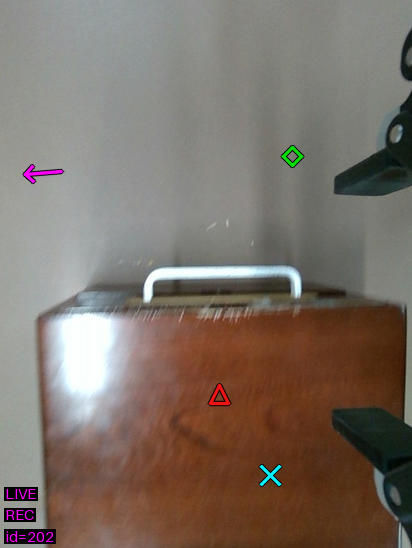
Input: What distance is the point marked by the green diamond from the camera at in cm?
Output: 54.0
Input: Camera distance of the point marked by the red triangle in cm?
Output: 33.1
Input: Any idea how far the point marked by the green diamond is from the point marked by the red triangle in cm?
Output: 37.1
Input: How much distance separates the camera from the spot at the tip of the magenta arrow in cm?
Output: 49.5
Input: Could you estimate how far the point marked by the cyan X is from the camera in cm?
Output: 34.3
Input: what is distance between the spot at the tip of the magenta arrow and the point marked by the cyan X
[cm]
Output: 47.5
